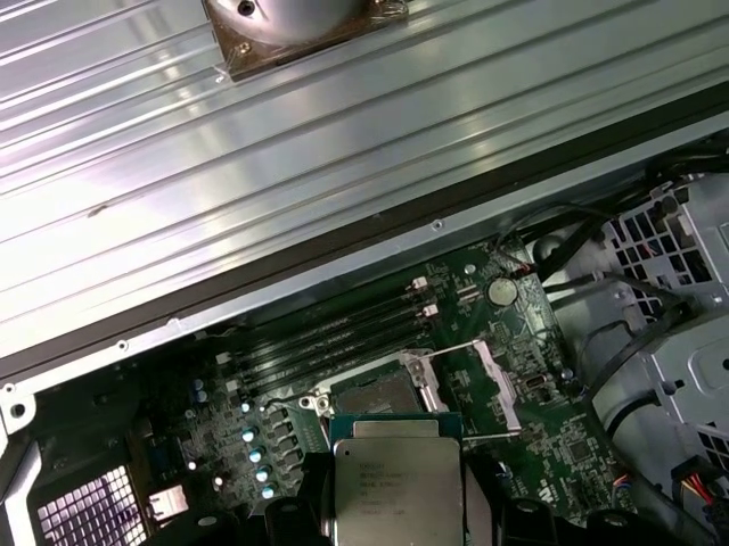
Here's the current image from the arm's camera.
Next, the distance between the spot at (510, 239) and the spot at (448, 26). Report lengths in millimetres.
193
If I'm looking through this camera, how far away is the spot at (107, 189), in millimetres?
374
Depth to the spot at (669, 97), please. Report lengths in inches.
14.2
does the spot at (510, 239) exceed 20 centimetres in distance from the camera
yes
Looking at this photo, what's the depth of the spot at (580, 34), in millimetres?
372
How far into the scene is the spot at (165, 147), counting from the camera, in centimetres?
37.6
